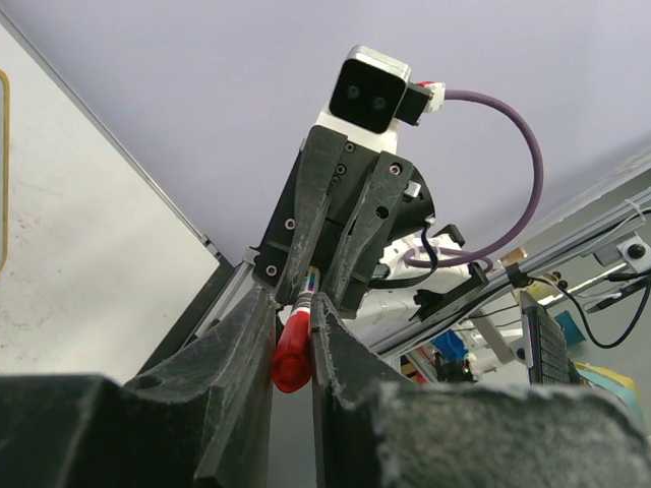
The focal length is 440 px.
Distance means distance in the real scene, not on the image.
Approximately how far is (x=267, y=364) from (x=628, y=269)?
715 mm

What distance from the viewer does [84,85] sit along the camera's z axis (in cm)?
76.3

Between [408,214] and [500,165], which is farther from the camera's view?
[500,165]

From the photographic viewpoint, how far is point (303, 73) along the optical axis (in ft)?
2.358

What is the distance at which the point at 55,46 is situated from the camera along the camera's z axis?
742 millimetres

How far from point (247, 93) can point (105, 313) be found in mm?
426

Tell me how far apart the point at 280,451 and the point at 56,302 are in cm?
37.4

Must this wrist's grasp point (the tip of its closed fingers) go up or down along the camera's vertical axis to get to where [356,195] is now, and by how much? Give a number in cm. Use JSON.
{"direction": "up", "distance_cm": 4.8}

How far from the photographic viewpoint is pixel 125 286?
57.5cm

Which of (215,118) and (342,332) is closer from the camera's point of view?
(342,332)

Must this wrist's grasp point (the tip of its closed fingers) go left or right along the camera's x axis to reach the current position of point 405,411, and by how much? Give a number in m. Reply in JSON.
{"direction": "right", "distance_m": 0.018}

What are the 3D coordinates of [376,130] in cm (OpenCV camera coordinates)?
(3.3, -7.3, 28.8)

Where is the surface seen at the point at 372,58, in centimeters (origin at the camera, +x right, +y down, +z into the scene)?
(2.8, -11.1, 26.6)

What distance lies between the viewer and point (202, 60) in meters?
0.727

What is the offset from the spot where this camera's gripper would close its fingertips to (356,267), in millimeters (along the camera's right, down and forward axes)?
(29, -5, 99)

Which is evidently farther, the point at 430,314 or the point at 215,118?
the point at 215,118

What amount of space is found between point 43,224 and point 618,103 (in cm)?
83.3

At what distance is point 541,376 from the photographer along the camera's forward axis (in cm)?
62.0

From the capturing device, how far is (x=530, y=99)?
70.0 cm

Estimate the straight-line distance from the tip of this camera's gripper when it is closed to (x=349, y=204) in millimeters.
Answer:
131

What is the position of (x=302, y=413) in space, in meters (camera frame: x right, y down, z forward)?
(-0.039, 0.285, 0.735)

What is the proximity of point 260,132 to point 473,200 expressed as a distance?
15.26 inches

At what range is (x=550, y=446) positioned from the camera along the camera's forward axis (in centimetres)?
3.1

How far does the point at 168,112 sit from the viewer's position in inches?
30.20

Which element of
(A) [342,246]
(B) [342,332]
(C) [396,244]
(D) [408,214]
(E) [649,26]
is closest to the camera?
(B) [342,332]

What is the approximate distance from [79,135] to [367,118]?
0.565 metres

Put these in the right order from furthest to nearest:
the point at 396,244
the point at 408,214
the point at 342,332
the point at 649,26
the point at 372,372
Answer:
the point at 649,26 > the point at 396,244 > the point at 408,214 > the point at 342,332 > the point at 372,372
